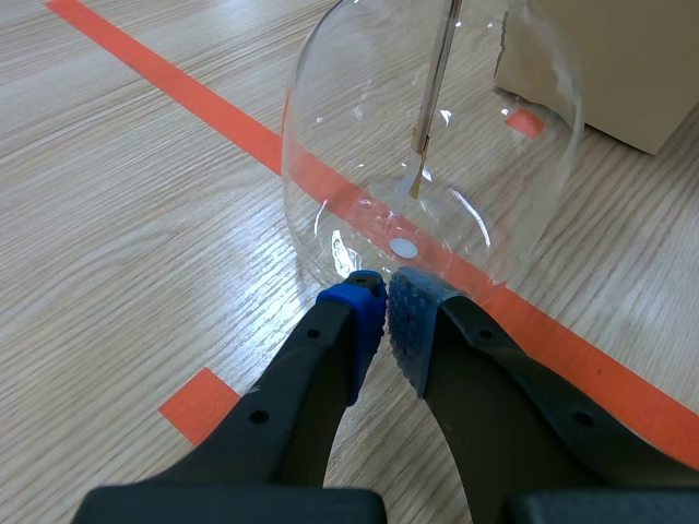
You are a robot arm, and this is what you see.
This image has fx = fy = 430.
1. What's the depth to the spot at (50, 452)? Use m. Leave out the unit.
0.133
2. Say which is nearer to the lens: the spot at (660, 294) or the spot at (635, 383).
spot at (635, 383)
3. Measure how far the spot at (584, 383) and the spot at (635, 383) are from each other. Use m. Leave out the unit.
0.018
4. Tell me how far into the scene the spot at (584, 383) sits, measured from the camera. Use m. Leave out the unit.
0.148
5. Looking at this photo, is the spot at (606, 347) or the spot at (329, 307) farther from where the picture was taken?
spot at (606, 347)
